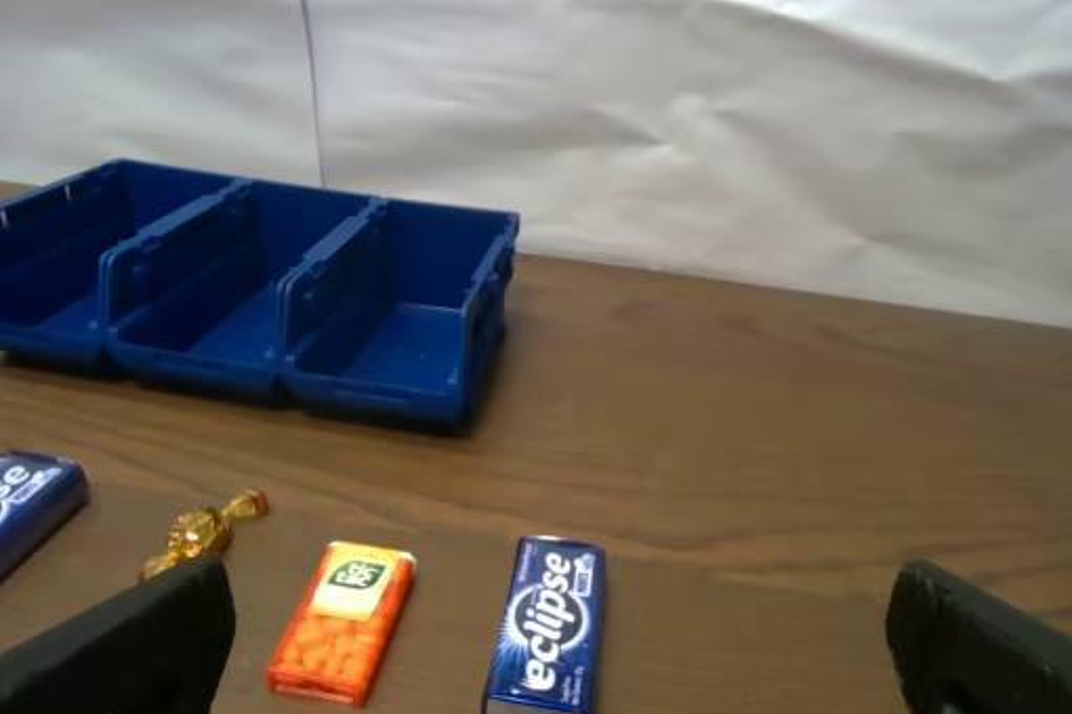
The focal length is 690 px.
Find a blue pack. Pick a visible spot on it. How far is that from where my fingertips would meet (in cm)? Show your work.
Where the fingertips would meet: pixel (569, 560), depth ≈ 9.9 cm
Blue pack: pixel (541, 677), depth ≈ 24.0 cm
Ahead = object depth - fingertip depth = 24.0 - 9.9 = 14.1 cm
Right of the fingertips ≈ -1.0 cm
Down from the fingertips ≈ 8.5 cm
Total distance = sqrt(ahead^2 + right^2 + down^2) = sqrt(14.1^2 + (-1.0)^2 + 8.5^2) = 16.5 cm
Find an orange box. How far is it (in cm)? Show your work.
Position in the image: (335, 637)
Edges: (299, 605), (387, 640)
Apparent span = sqrt((387 - 299)^2 + (640 - 605)^2) = 95 px
Real span ≈ 3.7 cm
Depth = focal length * real span / apparent span = 690 * 3.7 / 95 = 26.9 cm
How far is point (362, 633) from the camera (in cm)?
26.2
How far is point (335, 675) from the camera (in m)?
0.249
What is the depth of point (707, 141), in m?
0.557
